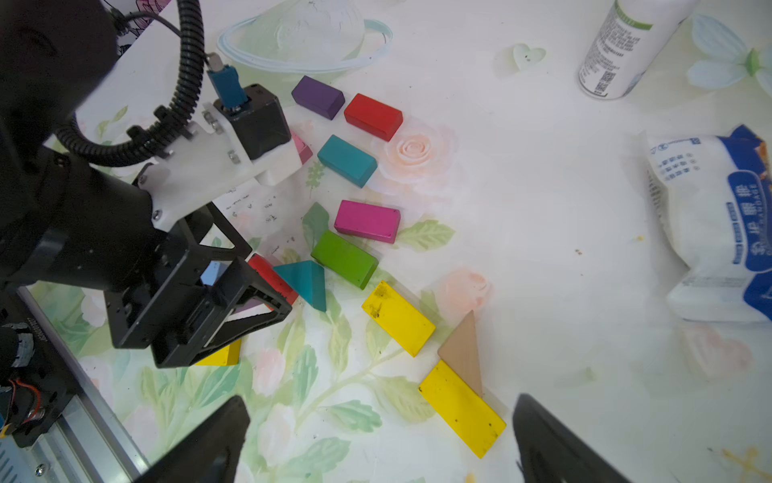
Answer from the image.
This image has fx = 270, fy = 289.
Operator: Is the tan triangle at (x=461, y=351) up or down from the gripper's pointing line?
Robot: You'd move down.
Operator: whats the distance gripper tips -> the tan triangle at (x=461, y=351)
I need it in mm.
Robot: Around 120mm to the tan triangle at (x=461, y=351).
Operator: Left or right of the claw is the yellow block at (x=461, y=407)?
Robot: Right, no doubt.
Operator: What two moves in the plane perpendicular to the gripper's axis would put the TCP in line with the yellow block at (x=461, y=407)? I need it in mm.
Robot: It's 60mm right and 98mm down.
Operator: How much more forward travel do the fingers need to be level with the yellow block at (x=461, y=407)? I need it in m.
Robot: Still 0.069m.
